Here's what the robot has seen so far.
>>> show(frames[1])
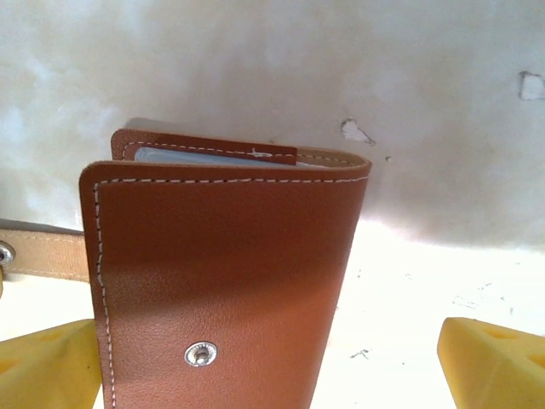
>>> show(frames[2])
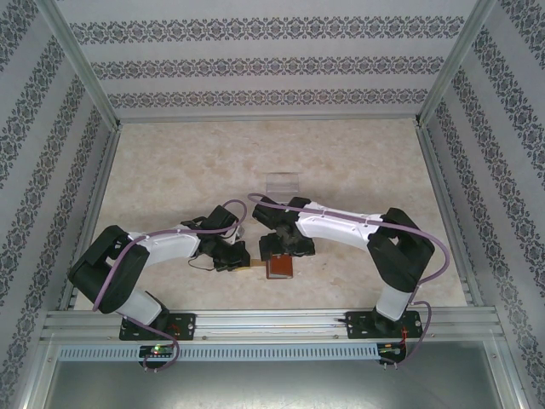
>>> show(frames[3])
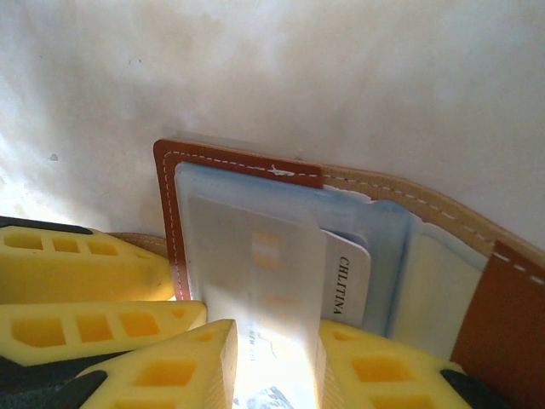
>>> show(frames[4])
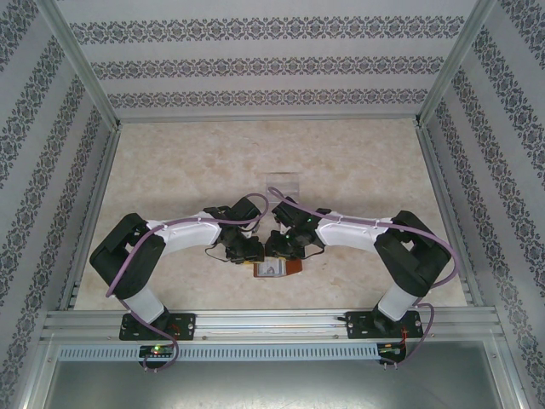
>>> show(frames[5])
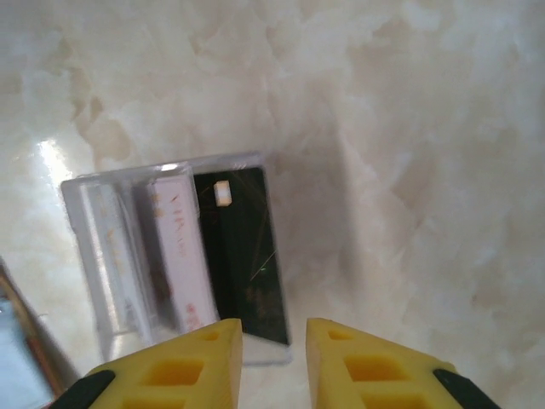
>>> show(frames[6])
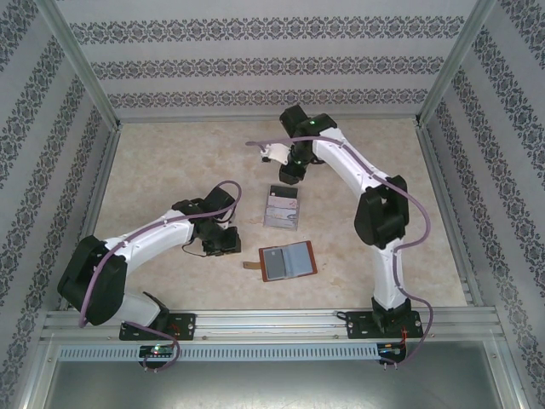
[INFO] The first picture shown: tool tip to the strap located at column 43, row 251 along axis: 36 mm.
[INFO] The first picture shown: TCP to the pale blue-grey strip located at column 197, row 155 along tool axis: 31 mm.
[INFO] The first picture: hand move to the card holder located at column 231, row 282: 11 mm to the left, 21 mm up and 3 mm back.
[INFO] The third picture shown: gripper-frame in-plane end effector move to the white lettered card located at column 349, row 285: 19 mm to the right and 18 mm up.
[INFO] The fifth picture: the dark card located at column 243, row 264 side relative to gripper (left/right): Left.
